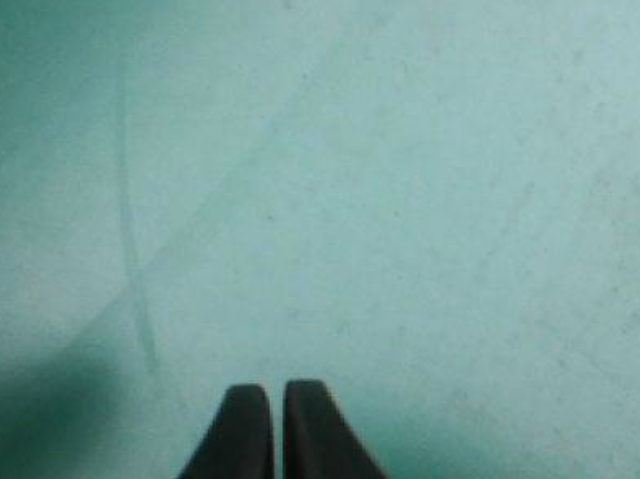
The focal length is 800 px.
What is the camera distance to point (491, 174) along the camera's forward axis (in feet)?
0.73

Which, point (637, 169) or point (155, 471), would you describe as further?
point (637, 169)

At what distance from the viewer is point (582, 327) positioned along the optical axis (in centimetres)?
23.5

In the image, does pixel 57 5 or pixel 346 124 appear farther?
pixel 346 124

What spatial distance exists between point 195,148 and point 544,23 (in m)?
0.12

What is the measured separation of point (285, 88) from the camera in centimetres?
19.0

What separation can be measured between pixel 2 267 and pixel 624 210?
0.18m

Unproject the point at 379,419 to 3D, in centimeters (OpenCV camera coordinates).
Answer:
(1.4, 4.4, 19.6)

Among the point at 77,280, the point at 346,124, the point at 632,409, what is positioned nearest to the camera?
the point at 77,280

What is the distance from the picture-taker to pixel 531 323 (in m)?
0.23

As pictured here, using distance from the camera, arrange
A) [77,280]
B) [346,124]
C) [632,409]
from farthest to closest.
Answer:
[632,409] > [346,124] > [77,280]

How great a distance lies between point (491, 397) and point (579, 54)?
0.10m

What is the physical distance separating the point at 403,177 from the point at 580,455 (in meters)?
0.09

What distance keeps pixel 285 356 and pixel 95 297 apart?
0.05 meters

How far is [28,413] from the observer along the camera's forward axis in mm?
154

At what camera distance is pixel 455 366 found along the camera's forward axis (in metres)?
0.21

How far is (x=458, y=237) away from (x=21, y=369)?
0.377 feet

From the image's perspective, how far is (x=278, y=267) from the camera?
0.608 ft

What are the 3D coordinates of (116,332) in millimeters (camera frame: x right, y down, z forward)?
(-42, 19, 164)

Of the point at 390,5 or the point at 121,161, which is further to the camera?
the point at 390,5

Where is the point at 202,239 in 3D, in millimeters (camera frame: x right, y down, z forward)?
(-26, 0, 176)

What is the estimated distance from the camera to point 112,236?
165 millimetres

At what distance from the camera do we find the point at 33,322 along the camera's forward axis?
0.16 metres
